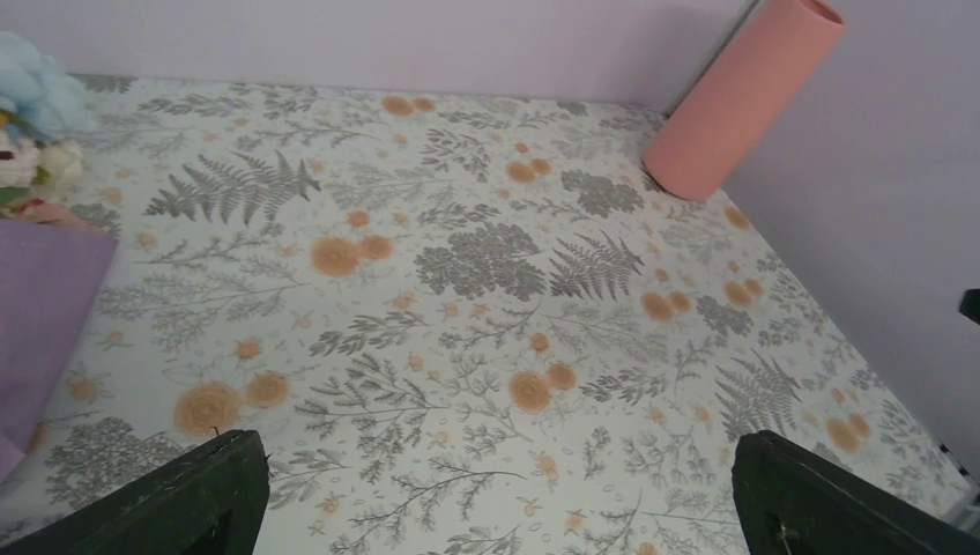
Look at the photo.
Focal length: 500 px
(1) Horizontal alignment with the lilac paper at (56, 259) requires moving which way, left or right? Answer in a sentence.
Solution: The lilac paper at (56, 259) is positioned to the gripper's left.
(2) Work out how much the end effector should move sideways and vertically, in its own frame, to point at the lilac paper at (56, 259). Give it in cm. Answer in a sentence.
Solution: To center the lilac paper at (56, 259) on the tool axis, the gripper moves 29.0cm to the left and 5.5cm down.
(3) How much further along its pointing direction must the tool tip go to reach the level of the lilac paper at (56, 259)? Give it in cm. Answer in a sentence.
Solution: Only counting the approach direction, the lilac paper at (56, 259) is forward of the fingertip plane by 22.2cm.
